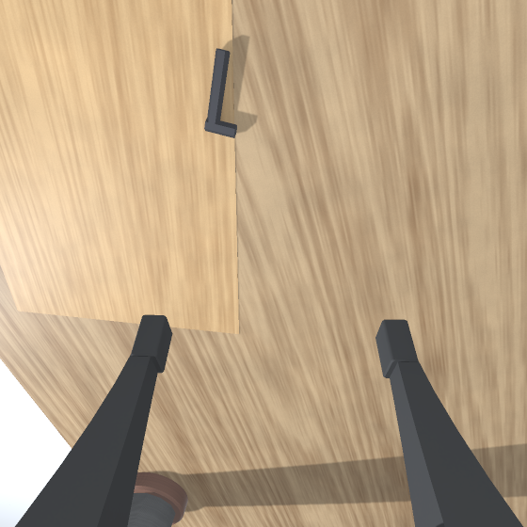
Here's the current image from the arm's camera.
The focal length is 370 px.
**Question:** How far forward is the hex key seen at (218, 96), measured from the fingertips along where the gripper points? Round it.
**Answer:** approximately 0.16 m

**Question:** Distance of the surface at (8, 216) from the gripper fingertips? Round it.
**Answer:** approximately 0.29 m

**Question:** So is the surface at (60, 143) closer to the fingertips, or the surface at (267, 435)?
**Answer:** the surface at (60, 143)

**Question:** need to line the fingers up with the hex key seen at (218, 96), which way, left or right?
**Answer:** left

